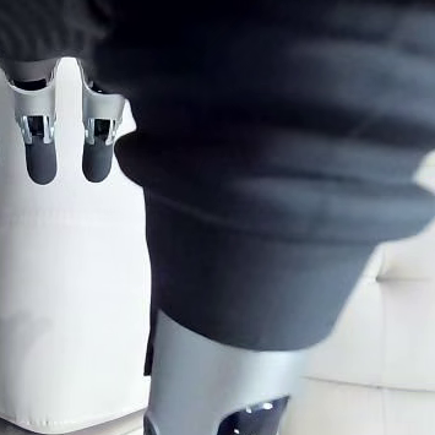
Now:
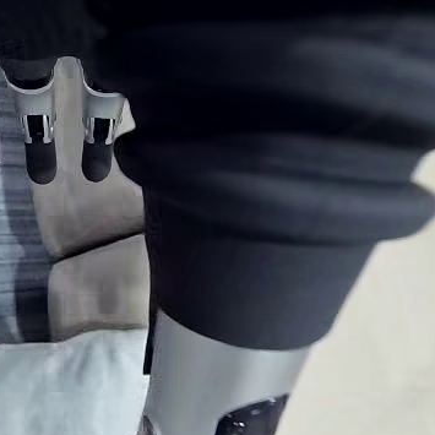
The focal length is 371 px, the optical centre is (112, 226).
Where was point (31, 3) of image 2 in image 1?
on the gripper
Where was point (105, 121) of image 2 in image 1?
on the gripper
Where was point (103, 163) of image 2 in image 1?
on the gripper
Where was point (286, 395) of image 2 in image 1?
on the gripper
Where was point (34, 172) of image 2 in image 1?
on the gripper
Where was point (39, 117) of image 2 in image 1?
on the gripper
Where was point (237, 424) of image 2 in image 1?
on the gripper
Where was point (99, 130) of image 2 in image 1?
on the gripper
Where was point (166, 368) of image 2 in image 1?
on the gripper
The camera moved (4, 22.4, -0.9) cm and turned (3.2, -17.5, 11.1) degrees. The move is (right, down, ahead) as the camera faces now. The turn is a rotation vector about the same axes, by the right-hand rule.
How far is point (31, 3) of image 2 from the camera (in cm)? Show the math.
In image 1: it moves with the camera, so can't triangulate
Depth ≈ 6.3 cm
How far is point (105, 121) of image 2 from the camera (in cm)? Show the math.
In image 1: it moves with the camera, so can't triangulate
Depth ≈ 15.7 cm
